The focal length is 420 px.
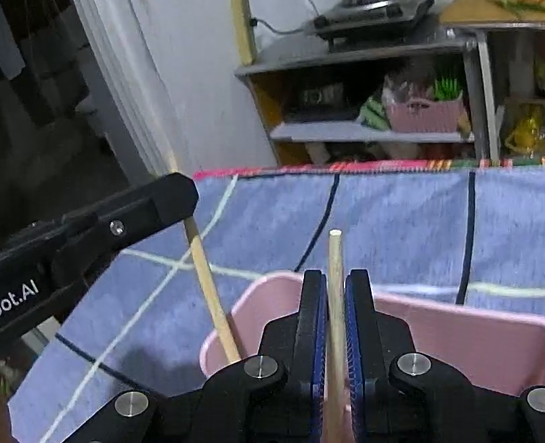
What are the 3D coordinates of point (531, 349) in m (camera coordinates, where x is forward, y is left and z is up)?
(0.136, -0.099, -0.054)

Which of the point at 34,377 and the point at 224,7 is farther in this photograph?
the point at 224,7

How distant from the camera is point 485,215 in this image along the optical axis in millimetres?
359

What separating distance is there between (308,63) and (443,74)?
14.90 inches

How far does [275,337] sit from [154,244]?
0.475 meters

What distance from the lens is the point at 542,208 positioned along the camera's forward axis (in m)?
0.336

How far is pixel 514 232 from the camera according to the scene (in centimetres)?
33.4

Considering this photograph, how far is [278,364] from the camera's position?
82 millimetres

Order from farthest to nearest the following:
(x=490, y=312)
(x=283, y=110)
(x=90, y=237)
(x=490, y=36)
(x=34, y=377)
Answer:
(x=283, y=110)
(x=490, y=36)
(x=34, y=377)
(x=490, y=312)
(x=90, y=237)

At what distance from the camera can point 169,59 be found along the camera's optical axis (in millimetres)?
1071

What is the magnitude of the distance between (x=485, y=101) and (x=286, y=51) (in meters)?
0.629

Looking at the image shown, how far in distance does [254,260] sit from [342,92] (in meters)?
0.958

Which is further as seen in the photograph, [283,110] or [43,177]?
[43,177]

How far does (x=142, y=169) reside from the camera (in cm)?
187.4

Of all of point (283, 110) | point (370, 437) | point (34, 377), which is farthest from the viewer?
point (283, 110)

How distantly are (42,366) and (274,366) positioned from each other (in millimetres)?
462

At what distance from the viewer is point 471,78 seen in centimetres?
89.6

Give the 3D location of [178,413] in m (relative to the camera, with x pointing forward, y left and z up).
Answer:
(0.074, 0.019, -0.038)

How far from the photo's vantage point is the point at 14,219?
2758 millimetres

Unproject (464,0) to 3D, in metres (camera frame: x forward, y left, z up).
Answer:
(0.944, -0.517, 0.608)

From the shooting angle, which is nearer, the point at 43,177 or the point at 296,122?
the point at 296,122

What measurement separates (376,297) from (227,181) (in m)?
0.430

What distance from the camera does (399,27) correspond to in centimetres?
94.1
